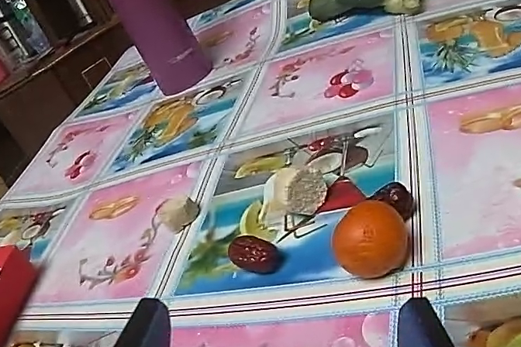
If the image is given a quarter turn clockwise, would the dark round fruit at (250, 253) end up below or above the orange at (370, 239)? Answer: above
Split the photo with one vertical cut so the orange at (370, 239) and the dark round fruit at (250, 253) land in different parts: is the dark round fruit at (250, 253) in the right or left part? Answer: left
